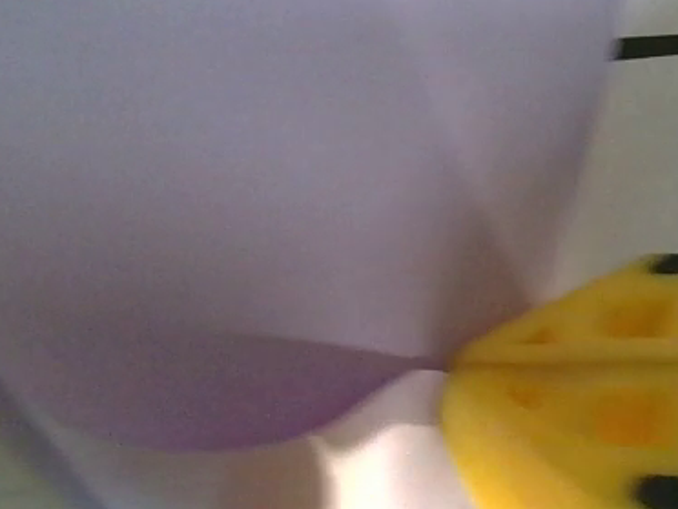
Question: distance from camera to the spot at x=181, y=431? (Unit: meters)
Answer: 0.085 m.

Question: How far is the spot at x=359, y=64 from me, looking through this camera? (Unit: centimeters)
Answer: 9.6 cm.

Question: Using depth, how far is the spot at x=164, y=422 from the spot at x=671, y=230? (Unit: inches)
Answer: 4.8 in.

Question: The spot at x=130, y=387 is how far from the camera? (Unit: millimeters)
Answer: 81 mm.

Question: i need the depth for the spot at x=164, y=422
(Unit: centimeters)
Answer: 8.4 cm.

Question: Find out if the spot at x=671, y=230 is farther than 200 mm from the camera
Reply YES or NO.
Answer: NO.

